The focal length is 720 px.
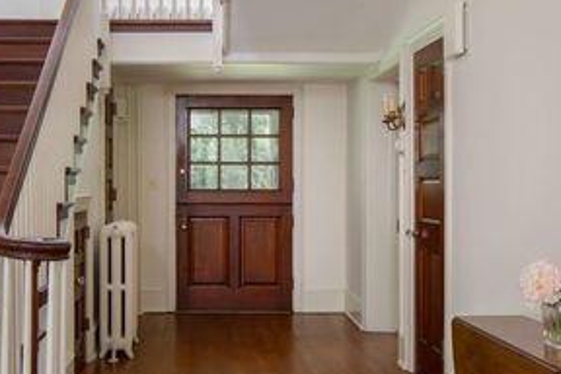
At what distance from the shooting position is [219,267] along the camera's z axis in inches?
249

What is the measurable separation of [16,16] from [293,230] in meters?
2.97

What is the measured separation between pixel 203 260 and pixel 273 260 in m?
0.61

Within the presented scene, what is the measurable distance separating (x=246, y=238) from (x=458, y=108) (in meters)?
3.19

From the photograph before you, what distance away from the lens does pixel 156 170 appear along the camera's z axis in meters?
6.22

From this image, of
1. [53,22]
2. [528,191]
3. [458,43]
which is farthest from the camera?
[53,22]

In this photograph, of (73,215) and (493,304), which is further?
(73,215)

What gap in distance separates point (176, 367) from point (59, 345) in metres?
2.19

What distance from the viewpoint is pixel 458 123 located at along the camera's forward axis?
3.48 metres

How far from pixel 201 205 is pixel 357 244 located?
1391 millimetres

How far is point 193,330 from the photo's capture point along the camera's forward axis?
549cm

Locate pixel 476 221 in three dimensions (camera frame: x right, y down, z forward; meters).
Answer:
(0.83, 0.15, 3.27)

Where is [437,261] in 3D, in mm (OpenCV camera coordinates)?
(787, 386, 3821)

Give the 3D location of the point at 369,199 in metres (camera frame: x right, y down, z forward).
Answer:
(0.63, 0.10, 5.37)

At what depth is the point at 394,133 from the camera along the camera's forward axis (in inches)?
205

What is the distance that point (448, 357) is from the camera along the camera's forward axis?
366 cm

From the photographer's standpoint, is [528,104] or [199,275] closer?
[528,104]

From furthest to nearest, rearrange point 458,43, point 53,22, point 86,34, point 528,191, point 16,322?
point 53,22 > point 86,34 > point 458,43 > point 528,191 > point 16,322

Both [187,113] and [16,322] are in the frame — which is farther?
[187,113]

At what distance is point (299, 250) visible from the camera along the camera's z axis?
6.39 metres

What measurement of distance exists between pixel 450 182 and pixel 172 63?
2352mm

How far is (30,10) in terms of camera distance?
19.3 feet

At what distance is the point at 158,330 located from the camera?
544cm
